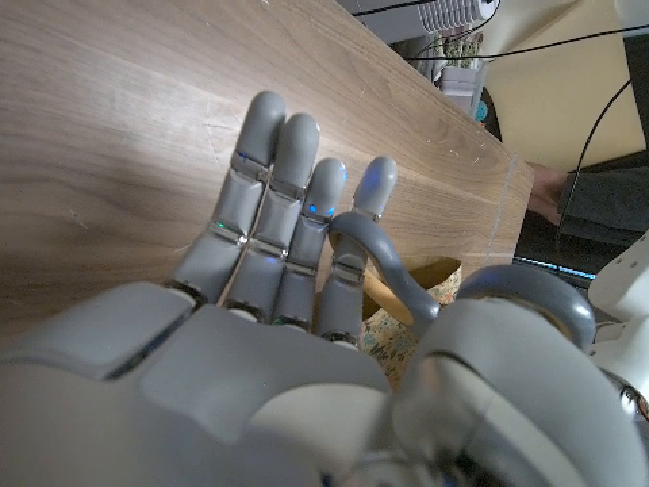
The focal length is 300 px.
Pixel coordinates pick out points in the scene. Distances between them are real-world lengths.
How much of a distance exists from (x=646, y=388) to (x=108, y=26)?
1.768 feet

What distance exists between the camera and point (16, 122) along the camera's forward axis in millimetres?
160

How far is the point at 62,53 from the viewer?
166 millimetres

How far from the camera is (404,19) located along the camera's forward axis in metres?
1.062

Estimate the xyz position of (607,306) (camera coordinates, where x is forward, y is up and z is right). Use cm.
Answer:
(36.6, -7.4, 36.2)

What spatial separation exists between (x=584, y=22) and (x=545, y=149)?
608 mm

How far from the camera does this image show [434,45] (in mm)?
1482

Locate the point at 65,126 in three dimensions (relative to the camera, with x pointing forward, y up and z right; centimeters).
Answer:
(17.2, 5.9, -14.1)

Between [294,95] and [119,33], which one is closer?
[119,33]

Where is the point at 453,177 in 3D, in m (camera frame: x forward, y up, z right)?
(0.507, 0.103, 0.221)

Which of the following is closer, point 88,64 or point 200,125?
point 88,64

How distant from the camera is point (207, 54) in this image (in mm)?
212

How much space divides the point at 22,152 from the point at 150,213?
0.211 feet

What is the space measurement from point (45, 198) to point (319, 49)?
225 mm

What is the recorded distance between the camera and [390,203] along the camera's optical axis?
15.49 inches

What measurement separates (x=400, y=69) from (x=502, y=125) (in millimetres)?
1933

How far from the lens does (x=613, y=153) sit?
158.9 centimetres

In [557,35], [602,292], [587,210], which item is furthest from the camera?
[557,35]

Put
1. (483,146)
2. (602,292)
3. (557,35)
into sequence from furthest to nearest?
(557,35), (483,146), (602,292)

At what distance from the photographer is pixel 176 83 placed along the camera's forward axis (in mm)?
204

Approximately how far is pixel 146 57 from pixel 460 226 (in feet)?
1.765

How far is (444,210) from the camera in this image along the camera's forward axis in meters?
0.507

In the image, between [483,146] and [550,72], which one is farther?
[550,72]
